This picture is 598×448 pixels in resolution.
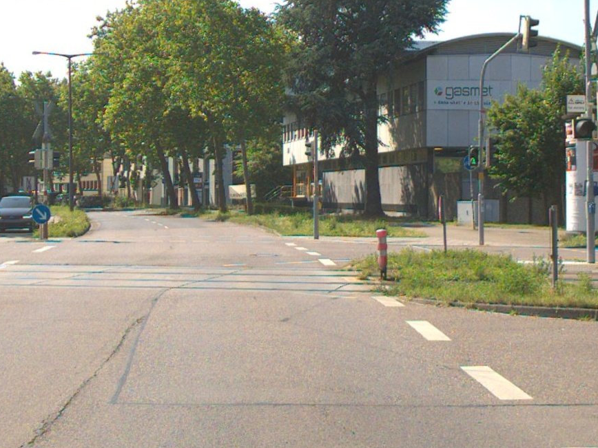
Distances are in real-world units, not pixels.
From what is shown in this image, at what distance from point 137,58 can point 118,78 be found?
10973mm

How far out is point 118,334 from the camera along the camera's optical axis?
11628 millimetres

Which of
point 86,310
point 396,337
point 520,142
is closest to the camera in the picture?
point 396,337

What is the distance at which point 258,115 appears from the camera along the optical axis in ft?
180

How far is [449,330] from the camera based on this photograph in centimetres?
1192

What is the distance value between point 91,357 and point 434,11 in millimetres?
49780

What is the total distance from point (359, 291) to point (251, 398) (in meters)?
8.87

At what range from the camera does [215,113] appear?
68654 millimetres

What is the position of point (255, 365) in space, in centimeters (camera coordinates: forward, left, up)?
(963, 38, -116)

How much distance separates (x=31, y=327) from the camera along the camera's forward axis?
1207 cm

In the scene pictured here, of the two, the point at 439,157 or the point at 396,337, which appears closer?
the point at 396,337

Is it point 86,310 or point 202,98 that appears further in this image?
point 202,98

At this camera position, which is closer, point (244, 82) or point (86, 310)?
point (86, 310)

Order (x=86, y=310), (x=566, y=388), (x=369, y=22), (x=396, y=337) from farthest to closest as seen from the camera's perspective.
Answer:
(x=369, y=22)
(x=86, y=310)
(x=396, y=337)
(x=566, y=388)

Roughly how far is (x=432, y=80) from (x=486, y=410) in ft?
174

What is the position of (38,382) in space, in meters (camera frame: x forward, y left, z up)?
(8.80, 2.06, -1.19)

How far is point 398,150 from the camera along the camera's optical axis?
65.3 m

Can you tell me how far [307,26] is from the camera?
196ft

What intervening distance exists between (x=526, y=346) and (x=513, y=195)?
44.3 meters

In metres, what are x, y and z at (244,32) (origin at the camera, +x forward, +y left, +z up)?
(55.52, 2.72, 9.18)

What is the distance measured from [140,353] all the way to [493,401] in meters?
3.56

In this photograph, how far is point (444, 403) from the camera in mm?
8150

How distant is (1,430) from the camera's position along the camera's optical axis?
7.13 m
